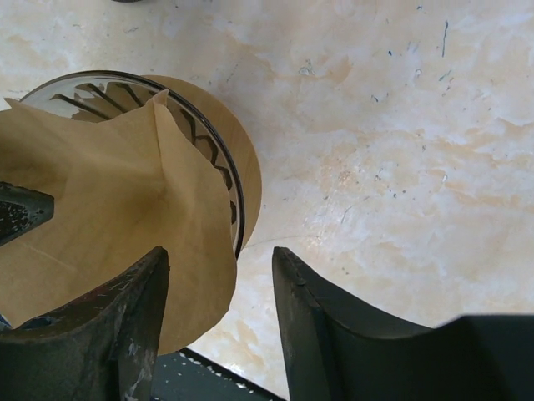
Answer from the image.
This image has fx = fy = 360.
> To center the gripper on the brown paper coffee filter at [136, 188], go left or right?
Left.
> Determine the axial distance between the fingertips and the brown paper coffee filter at [136, 188]. Report lengths in cm.
~3.7 cm.
